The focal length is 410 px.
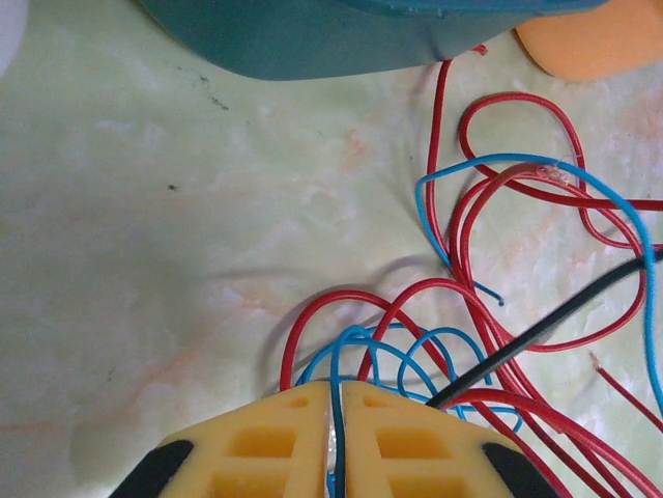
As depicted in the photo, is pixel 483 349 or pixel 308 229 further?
pixel 483 349

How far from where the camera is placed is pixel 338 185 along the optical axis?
0.144 metres

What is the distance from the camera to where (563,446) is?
197 mm

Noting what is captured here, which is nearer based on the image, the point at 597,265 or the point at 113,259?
the point at 113,259

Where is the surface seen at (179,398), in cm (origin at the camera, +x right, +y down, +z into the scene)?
(-4.2, 4.2, 11.3)

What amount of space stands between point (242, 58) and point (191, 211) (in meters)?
0.044

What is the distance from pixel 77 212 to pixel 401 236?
0.106 metres

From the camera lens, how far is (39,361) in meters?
0.098

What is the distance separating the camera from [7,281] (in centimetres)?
9.6

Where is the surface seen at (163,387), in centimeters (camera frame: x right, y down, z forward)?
(-4.6, 3.8, 11.1)

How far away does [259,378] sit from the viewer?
12.5 cm

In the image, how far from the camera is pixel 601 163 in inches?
9.19

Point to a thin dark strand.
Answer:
(336, 426)

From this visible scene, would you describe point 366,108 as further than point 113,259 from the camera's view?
Yes

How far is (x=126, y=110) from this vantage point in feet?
0.365

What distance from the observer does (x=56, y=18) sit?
10.5 centimetres

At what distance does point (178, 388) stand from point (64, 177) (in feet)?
0.208

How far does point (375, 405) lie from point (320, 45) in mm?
84
